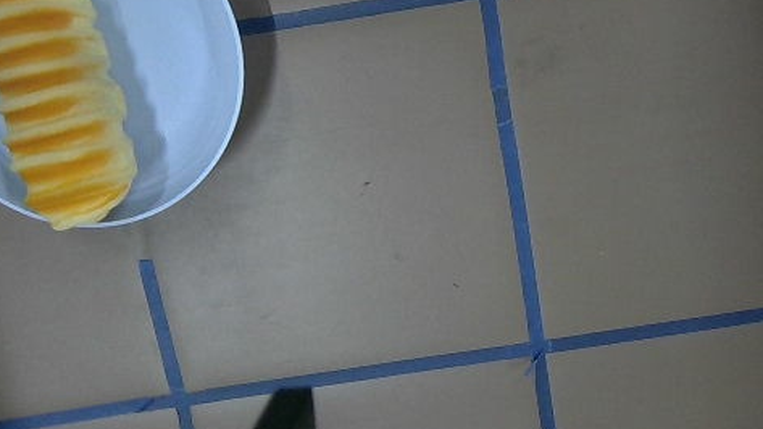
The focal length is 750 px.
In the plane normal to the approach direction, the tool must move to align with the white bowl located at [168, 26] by 20.7 cm left and 8.8 cm up.
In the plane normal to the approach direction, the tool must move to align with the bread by 25.3 cm left and 4.4 cm up.
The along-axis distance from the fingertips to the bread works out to 27.4 cm.
